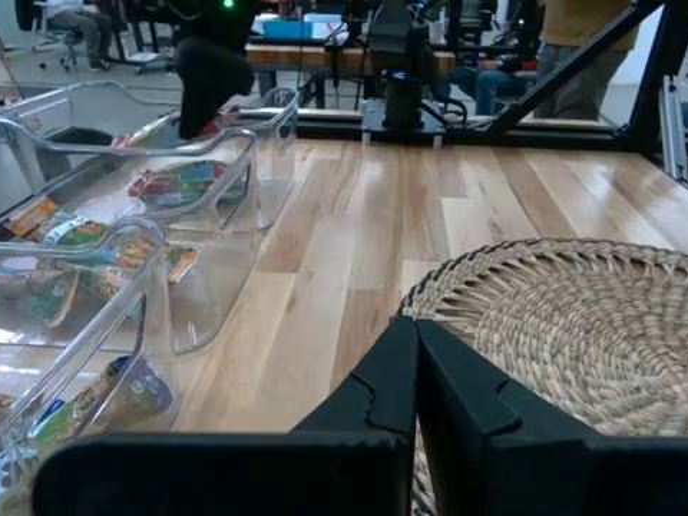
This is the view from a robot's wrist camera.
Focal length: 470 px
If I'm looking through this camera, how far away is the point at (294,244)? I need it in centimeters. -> 44.1 centimeters
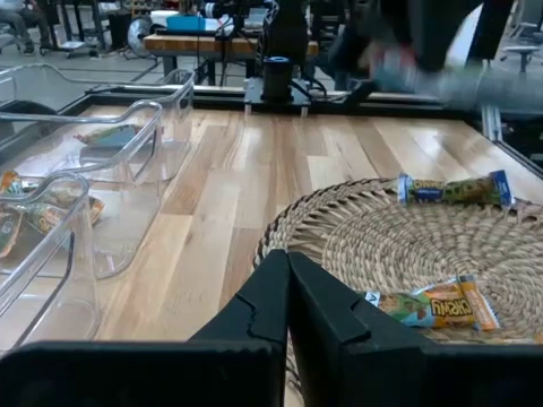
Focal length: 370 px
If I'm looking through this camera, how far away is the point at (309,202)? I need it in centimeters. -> 40.3 centimeters
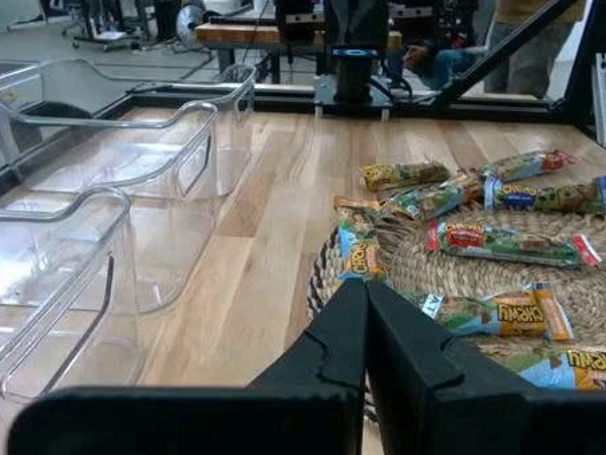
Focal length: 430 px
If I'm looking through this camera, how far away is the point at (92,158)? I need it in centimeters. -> 56.4 centimeters
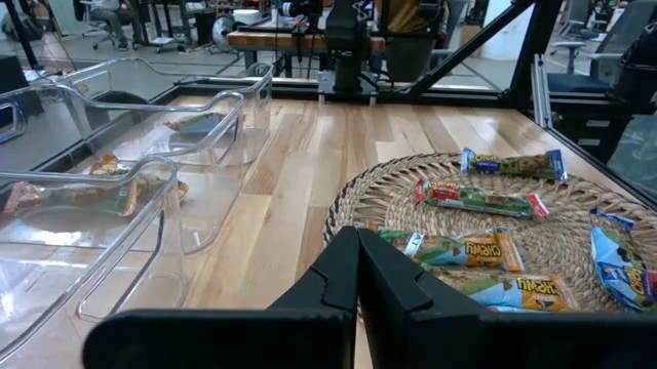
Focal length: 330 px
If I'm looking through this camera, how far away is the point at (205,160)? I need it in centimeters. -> 29.5 centimeters
